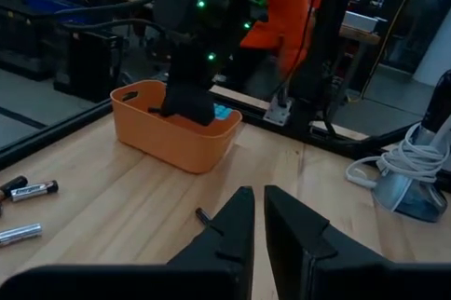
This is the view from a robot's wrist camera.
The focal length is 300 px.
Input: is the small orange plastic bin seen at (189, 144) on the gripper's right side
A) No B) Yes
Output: A)
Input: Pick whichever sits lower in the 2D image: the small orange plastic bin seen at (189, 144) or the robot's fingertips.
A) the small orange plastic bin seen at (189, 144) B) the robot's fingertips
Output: B)
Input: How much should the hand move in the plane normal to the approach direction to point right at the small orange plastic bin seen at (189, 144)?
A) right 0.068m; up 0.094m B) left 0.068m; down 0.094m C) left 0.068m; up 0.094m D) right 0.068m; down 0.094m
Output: B)
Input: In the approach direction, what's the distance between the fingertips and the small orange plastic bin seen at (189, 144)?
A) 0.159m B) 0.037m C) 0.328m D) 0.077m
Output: C)
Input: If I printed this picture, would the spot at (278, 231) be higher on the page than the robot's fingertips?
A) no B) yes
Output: A)
